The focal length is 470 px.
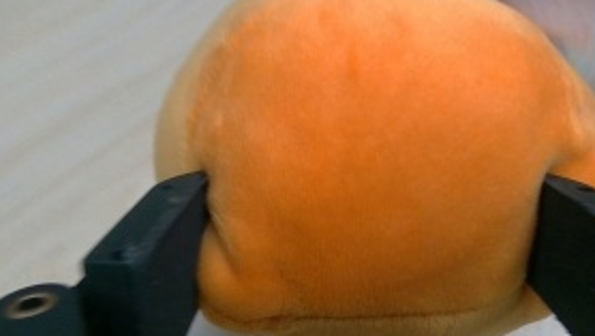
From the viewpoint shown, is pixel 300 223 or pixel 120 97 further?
pixel 120 97

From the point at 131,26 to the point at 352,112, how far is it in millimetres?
266

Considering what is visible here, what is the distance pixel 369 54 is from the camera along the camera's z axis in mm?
82

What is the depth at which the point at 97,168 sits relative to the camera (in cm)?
23.0

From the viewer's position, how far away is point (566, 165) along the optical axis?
9.1 cm

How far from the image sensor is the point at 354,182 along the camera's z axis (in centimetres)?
8.2

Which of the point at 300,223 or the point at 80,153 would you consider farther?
the point at 80,153

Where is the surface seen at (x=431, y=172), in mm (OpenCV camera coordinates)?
(24, 1, 81)

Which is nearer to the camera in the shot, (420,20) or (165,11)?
(420,20)

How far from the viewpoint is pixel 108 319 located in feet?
0.21

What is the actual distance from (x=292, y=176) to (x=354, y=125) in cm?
1.4

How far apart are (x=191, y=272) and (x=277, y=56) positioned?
41 millimetres

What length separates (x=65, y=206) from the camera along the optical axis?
0.22 m

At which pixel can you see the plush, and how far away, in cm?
(377, 159), 8.1 cm

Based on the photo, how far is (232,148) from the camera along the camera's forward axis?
87 millimetres

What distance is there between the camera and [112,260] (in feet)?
0.21

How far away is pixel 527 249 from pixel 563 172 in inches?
0.70

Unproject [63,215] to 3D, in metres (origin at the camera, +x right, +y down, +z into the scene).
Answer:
(-0.104, 0.021, 0.213)
